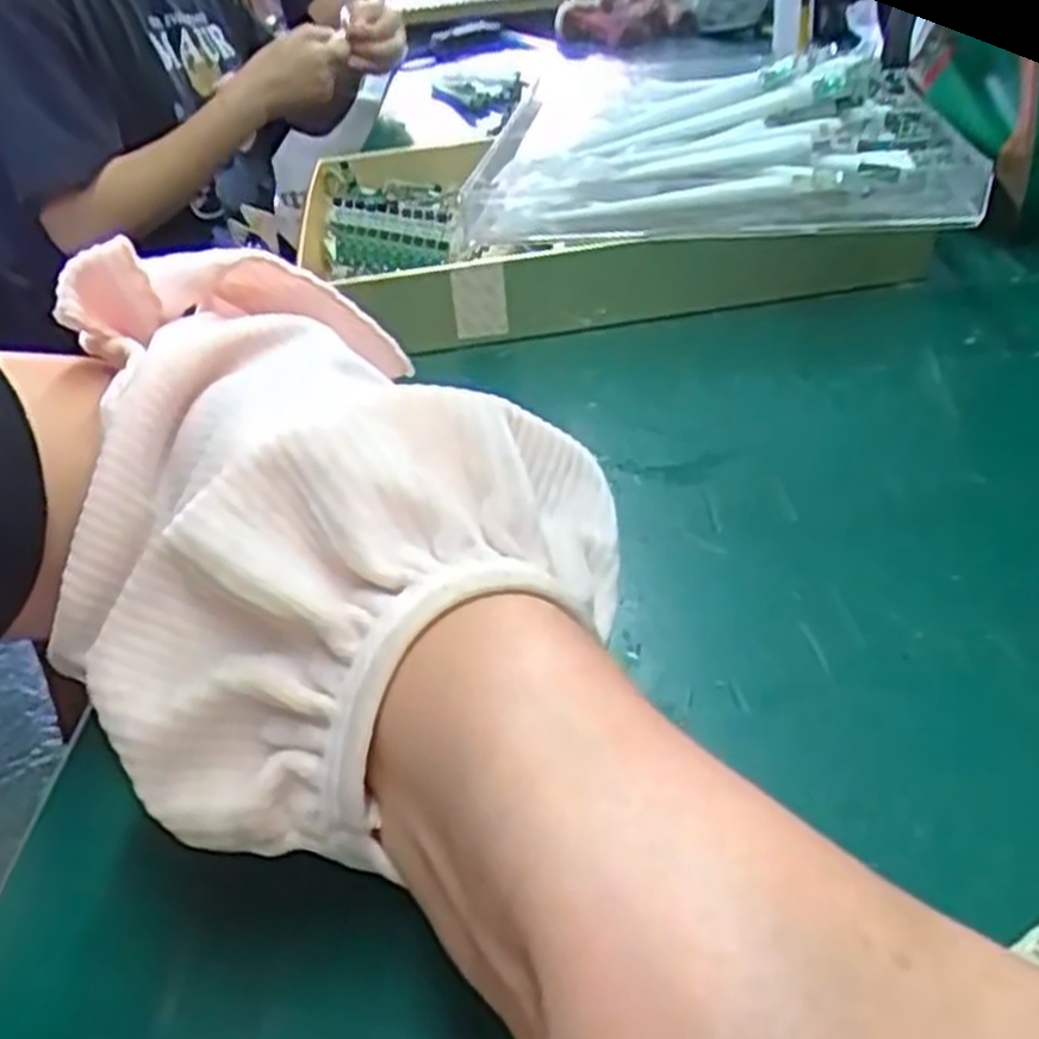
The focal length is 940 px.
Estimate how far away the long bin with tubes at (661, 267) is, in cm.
49.6
